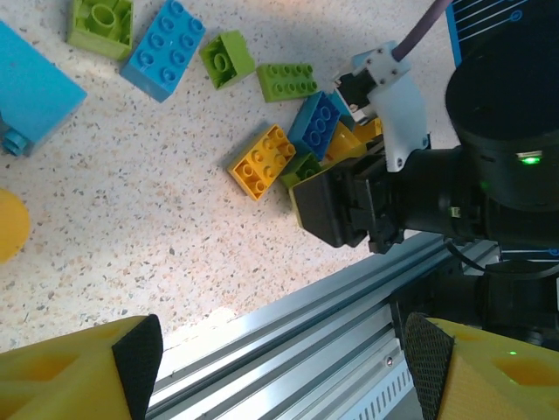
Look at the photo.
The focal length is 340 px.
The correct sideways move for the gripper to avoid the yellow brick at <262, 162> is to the right.
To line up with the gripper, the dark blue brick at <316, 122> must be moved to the left in this image.
